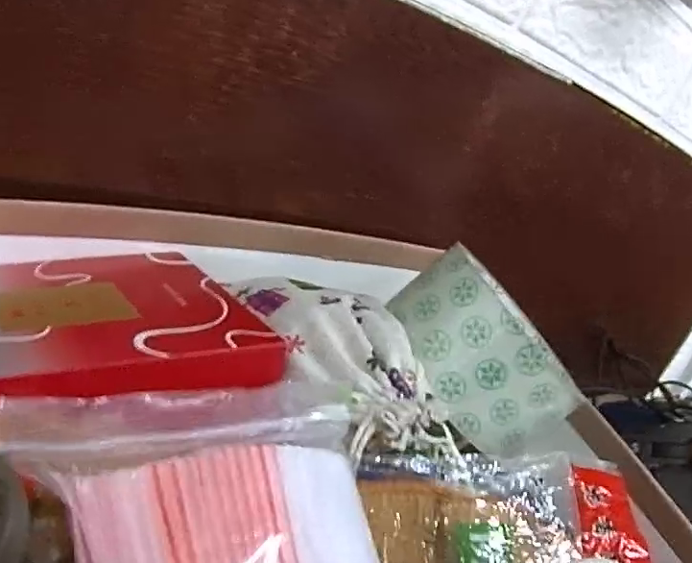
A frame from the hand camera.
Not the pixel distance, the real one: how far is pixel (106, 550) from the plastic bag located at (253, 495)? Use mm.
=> around 46 millimetres
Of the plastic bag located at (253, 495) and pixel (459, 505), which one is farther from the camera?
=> pixel (459, 505)
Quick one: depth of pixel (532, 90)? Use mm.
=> around 385 millimetres
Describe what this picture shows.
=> A shallow open box holds assorted packaged items, with a dark reddish-brown surface behind it.
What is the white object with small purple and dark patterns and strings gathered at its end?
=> It is a drawstring pouch.
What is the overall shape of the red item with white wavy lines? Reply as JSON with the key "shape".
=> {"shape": "rectangular"}
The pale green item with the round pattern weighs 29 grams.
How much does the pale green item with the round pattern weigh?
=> It weighs 29 grams.
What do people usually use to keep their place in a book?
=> A bookmark
